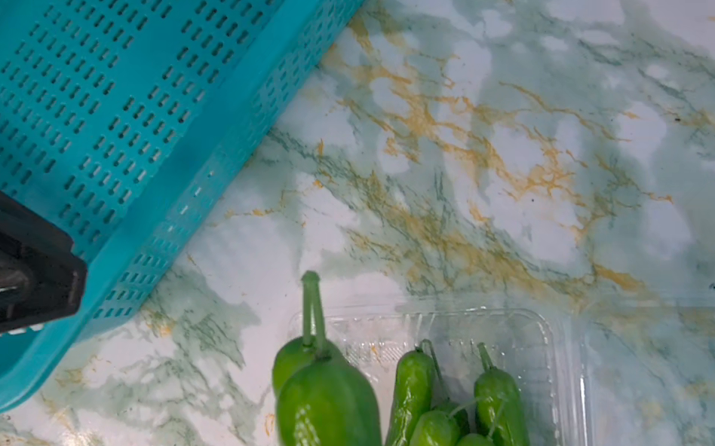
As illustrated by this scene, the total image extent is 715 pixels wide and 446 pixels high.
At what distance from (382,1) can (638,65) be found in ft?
0.520

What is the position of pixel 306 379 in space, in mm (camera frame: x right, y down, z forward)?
(-10, 29, 95)

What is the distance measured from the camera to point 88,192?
31.2 centimetres

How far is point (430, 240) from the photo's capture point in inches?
11.89

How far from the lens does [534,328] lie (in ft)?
0.941

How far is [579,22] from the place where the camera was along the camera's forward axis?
0.338 m

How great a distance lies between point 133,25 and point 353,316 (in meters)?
0.232

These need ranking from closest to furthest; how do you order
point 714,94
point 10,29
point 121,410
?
point 121,410 → point 714,94 → point 10,29

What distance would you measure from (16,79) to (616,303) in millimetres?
397

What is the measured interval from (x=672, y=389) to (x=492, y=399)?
0.361 feet

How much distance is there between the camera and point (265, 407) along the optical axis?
10.91 inches

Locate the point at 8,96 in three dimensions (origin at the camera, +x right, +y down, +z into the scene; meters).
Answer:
(-0.232, -0.077, 0.333)

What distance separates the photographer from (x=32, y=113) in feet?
1.081

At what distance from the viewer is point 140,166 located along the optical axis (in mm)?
315

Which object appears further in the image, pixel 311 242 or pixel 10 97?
pixel 10 97

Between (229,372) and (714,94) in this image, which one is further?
(714,94)

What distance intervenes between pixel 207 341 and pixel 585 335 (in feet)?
0.703

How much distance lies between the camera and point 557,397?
0.276 meters

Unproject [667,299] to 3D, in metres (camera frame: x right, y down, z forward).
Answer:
(0.170, 0.042, 0.290)

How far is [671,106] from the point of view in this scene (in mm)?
322

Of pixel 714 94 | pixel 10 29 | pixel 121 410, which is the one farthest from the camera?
pixel 10 29

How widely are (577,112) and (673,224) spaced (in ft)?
0.266

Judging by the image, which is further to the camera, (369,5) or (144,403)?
(369,5)
